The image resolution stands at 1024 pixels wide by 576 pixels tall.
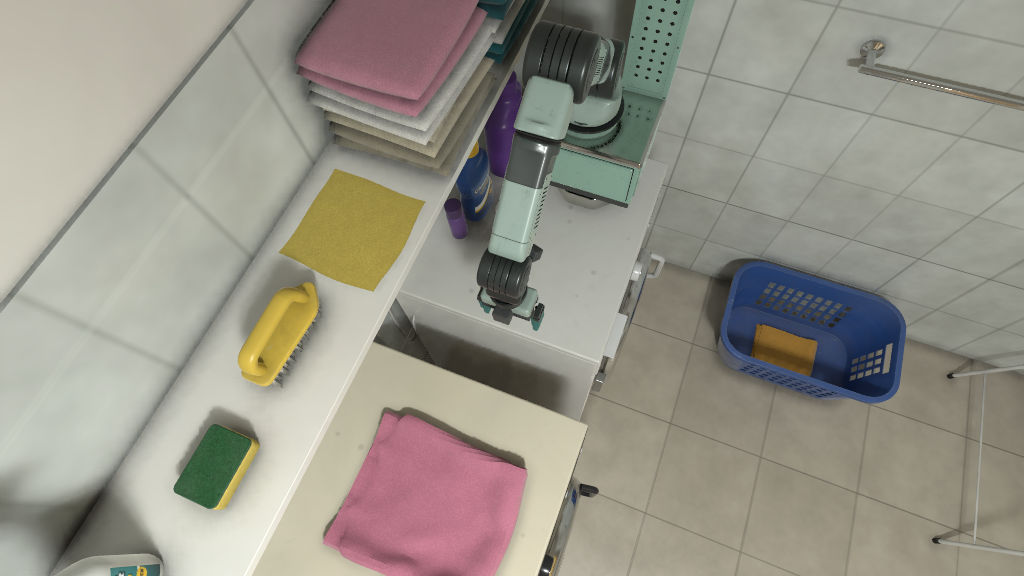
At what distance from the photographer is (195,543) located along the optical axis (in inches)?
28.15

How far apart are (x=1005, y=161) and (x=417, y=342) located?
5.361 feet

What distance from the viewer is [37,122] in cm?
53.4

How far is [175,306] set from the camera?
765mm

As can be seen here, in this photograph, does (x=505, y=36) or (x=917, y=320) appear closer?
(x=505, y=36)

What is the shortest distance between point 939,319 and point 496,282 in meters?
1.881

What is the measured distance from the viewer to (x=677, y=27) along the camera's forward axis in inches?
43.18

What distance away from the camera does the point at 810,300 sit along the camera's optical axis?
203.4 cm

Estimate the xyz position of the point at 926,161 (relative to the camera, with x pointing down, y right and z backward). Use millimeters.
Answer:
(-321, 1051, -1394)

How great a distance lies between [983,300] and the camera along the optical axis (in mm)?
1769

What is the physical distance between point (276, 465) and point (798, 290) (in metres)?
1.881

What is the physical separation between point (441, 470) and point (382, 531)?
0.545 feet

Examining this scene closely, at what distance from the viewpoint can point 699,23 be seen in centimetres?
129.8

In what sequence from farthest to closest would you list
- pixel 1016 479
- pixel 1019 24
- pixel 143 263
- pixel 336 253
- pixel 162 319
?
pixel 1016 479 → pixel 1019 24 → pixel 336 253 → pixel 162 319 → pixel 143 263

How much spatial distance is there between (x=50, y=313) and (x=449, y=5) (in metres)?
0.649

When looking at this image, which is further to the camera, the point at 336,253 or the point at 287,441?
the point at 336,253

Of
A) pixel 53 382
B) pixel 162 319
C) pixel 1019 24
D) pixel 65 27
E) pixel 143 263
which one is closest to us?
pixel 65 27

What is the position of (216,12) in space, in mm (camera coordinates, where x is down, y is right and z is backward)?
(-342, -367, -683)

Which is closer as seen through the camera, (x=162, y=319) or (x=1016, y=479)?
(x=162, y=319)

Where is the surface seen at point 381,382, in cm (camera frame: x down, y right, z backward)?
(21.9, -30.3, -127.6)

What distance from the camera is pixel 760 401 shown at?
6.731 feet

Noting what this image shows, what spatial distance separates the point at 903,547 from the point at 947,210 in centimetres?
113.3

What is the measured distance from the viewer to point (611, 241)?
139.8cm
